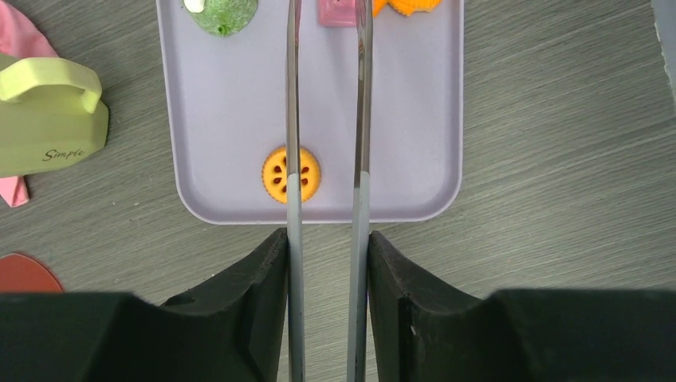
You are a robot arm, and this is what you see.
> Shifting the green mug which way, left or right in the camera view, would widen the horizontal gap between it and the yellow biscuit?
Left
> To set a cup at the far left of the pair in the image, next to which object should it go, the green mug or the yellow biscuit?
The green mug
